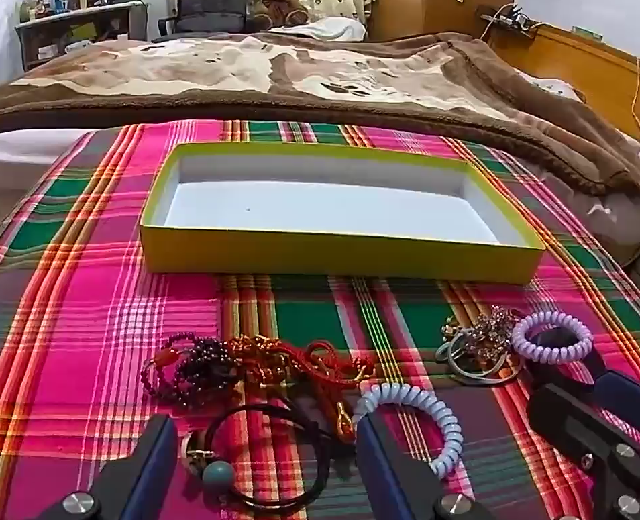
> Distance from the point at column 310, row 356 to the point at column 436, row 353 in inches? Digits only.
2.9
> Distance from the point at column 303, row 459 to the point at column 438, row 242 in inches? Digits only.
6.1
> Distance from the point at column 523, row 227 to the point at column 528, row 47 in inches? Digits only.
74.2
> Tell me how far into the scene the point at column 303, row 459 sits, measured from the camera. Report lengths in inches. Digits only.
6.3
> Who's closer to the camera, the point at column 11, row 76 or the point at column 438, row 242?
point at column 438, row 242
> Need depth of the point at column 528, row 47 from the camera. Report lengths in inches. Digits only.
64.0
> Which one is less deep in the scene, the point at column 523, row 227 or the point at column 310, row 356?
point at column 310, row 356
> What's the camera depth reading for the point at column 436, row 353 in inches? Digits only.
8.6
